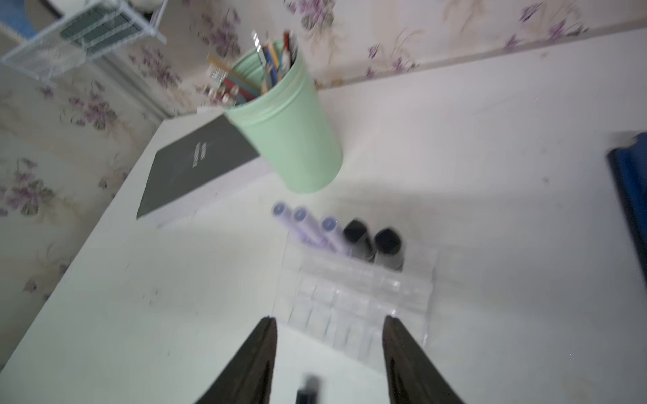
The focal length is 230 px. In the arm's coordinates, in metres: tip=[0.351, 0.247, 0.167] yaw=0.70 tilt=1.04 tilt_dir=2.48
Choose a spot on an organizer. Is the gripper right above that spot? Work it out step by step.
Organizer: at (338, 295)
Where the gripper would land: (383, 341)
Error right in the picture ≈ -0.045 m
Error up in the picture ≈ 0.042 m
Picture right, in the arm's axes = (cos(yaw), sin(yaw)) = (cos(0.70), sin(0.70)) = (0.765, 0.644)
Picture up, in the arm's axes = (-sin(yaw), cos(yaw)) = (-0.644, 0.765)
Move = error right × picture right + error up × picture up = -0.045 × (0.765, 0.644) + 0.042 × (-0.644, 0.765) = (-0.061, 0.003) m
Goal = tip + move = (0.351, 0.247) + (-0.061, 0.003) = (0.290, 0.250) m
Distance to move = √((-0.061)² + 0.003²) = 0.061 m
Lined up (within 0.02 m)? 0.061 ≥ 0.02, so no
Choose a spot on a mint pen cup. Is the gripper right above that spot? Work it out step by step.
Mint pen cup: at (281, 121)
Where the gripper would land: (383, 341)
Error right in the picture ≈ -0.066 m
Error up in the picture ≈ 0.186 m
Picture right, in the arm's axes = (cos(yaw), sin(yaw)) = (cos(0.70), sin(0.70)) = (0.765, 0.644)
Picture up, in the arm's axes = (-sin(yaw), cos(yaw)) = (-0.644, 0.765)
Move = error right × picture right + error up × picture up = -0.066 × (0.765, 0.644) + 0.186 × (-0.644, 0.765) = (-0.170, 0.100) m
Goal = tip + move = (0.351, 0.247) + (-0.170, 0.100) = (0.181, 0.347) m
Distance to move = √((-0.170)² + 0.100²) = 0.197 m
Lined up (within 0.02 m)? 0.197 ≥ 0.02, so no
